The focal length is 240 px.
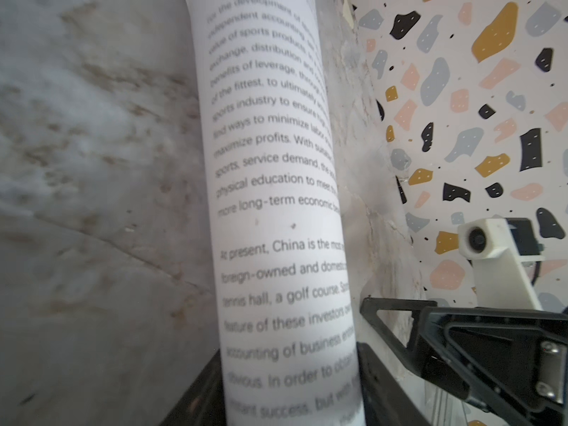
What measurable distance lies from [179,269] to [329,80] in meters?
0.24

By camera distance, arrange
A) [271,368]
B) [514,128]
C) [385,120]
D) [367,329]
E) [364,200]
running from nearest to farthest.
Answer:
1. [271,368]
2. [367,329]
3. [364,200]
4. [514,128]
5. [385,120]

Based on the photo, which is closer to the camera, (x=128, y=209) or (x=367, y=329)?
(x=128, y=209)

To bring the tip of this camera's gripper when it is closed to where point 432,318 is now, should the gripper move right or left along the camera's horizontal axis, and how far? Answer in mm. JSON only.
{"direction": "right", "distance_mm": 86}

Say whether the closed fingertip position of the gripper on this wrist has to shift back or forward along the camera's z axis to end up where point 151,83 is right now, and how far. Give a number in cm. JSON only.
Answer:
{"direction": "forward", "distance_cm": 2.2}

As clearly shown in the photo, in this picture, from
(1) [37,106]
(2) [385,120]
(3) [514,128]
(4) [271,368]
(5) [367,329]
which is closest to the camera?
(4) [271,368]

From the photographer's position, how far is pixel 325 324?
0.208 ft

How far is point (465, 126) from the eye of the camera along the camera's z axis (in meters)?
0.37

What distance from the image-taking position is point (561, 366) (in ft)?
0.38

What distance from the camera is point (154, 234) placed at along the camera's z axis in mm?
100

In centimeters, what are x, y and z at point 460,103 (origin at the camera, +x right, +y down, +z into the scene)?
(27.7, -15.9, 36.4)

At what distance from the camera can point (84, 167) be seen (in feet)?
0.29

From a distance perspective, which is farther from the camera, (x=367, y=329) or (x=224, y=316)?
(x=367, y=329)

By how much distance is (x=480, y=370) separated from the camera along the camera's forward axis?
0.12 m

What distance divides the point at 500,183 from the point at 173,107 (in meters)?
0.46

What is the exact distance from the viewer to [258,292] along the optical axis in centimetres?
6.2

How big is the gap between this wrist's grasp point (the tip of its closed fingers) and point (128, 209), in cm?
8.5

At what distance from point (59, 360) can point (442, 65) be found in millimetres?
500

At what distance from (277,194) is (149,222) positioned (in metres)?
0.06

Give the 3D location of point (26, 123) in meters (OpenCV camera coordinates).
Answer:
(-0.081, -0.026, 0.080)

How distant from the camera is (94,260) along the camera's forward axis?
0.08m

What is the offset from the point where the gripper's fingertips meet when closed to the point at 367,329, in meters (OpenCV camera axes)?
(0.077, 0.050, 0.129)

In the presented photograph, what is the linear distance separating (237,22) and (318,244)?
7.3 cm

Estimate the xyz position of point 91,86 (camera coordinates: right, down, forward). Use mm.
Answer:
(-72, -44, 95)

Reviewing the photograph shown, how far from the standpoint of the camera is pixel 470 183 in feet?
1.25

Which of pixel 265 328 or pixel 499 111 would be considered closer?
pixel 265 328

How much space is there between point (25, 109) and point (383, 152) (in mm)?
354
